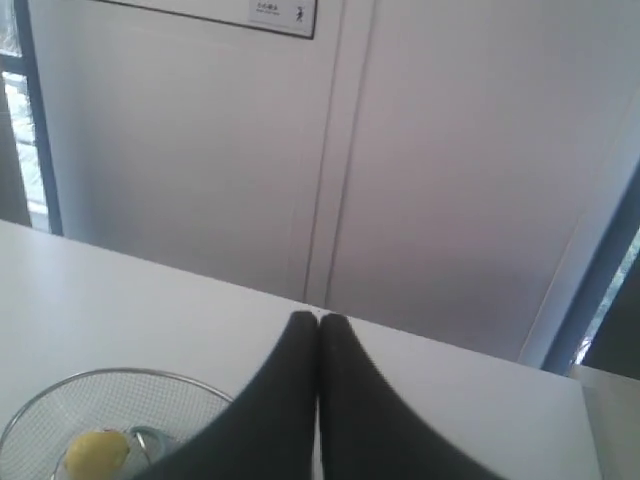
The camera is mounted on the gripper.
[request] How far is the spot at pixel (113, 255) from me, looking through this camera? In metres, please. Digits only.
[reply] 0.992
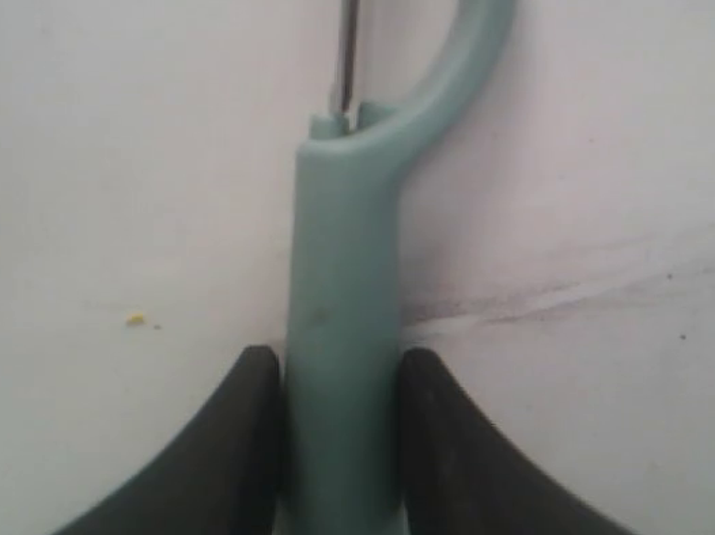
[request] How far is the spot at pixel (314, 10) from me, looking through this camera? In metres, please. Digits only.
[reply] 0.111
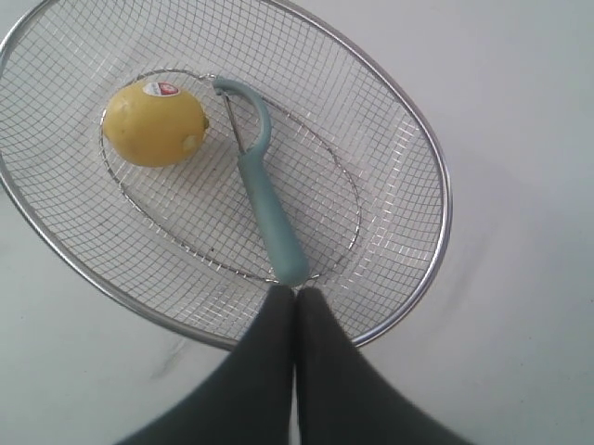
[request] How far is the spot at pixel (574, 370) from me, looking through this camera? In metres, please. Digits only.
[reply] 0.318
